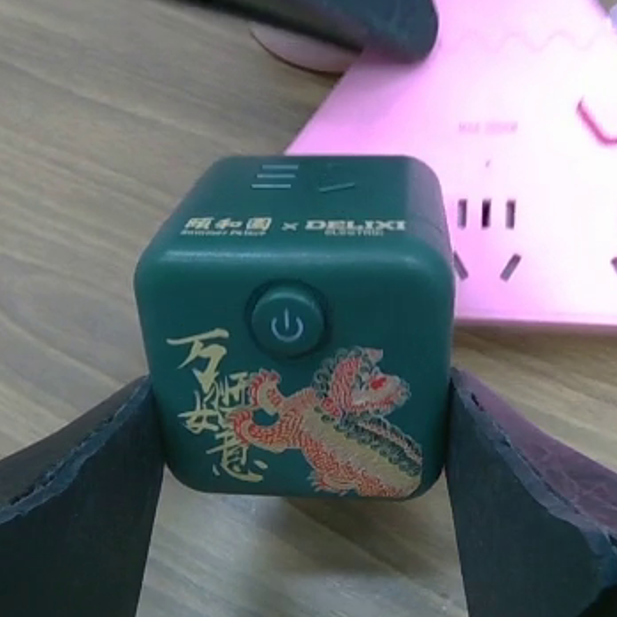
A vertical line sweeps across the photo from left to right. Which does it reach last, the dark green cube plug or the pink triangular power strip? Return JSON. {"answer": "the pink triangular power strip"}
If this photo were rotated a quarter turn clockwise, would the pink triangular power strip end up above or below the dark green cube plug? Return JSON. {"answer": "below"}
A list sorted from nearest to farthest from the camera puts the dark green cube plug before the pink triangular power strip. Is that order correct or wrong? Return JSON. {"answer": "correct"}
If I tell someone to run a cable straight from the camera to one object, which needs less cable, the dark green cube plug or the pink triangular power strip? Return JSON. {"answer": "the dark green cube plug"}
